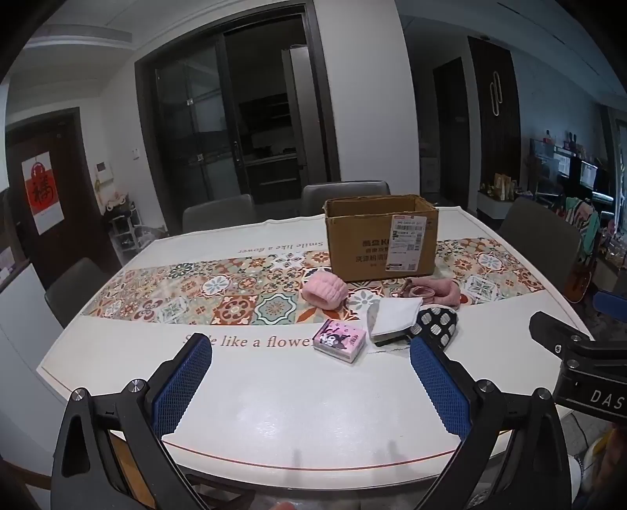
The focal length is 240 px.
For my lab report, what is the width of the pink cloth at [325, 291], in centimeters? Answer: Just about 7.4 centimeters.
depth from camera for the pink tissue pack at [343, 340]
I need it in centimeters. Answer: About 35.6 centimeters from the camera.
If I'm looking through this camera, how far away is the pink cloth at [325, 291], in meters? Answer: The pink cloth at [325, 291] sits about 0.432 meters away.
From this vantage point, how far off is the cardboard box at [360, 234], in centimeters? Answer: The depth is 46.5 centimeters.
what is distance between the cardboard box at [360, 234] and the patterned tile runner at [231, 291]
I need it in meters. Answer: ~0.329 meters
